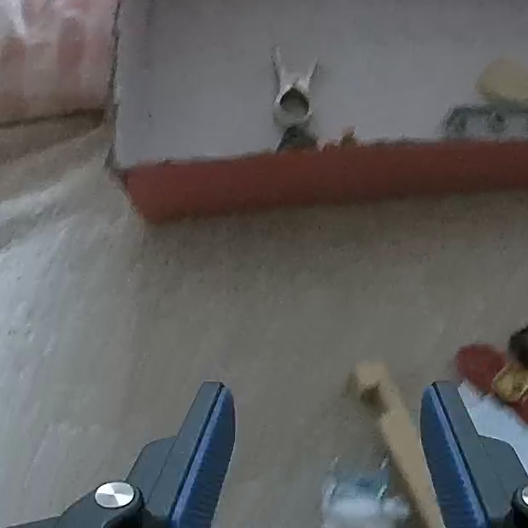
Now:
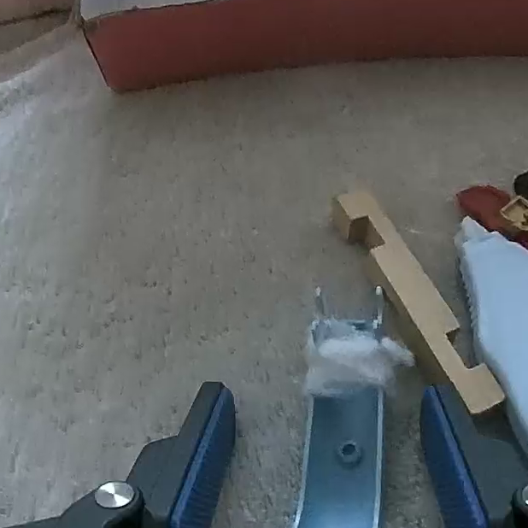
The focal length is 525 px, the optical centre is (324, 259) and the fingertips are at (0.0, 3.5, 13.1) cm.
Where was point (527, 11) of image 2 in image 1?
out of view
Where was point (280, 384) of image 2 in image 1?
out of view
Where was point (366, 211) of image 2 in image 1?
[376, 380]
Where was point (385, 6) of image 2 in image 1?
[400, 160]
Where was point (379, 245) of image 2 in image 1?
[387, 413]
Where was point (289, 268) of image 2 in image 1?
[307, 430]
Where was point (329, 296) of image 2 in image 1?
[343, 461]
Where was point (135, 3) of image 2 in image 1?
[165, 146]
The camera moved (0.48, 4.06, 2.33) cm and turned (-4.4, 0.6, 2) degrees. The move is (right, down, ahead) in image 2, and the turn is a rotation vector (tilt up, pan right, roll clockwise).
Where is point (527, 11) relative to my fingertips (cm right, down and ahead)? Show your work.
Match in image 1: out of view, so can't triangulate
Estimated depth ~ 19.8 cm
Right of the camera ~ 8.9 cm
Down from the camera ~ -10.8 cm
From the fingertips = (right, down, depth) - fingertips = (8.9, -10.8, 19.8) - (0.0, 3.5, 13.1) = (8.9, -14.3, 6.7) cm
Between the fingers? no
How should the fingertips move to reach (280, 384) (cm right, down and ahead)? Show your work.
Match in image 1: out of view, so can't triangulate
Estimated depth ~ 13.1 cm
Right of the camera = (x - centre x) * depth / focal length = (280 - 324) * 13.1 / 525 = -1.1 cm
Down from the camera = (y - centre y) * depth / focal length = (384 - 259) * 13.1 / 525 = 3.1 cm
From the fingertips = (right, down, depth) - fingertips = (-1.1, 3.1, 13.1) - (0.0, 3.5, 13.1) = (-1.1, -0.4, 0.0) cm
Between the fingers? yes
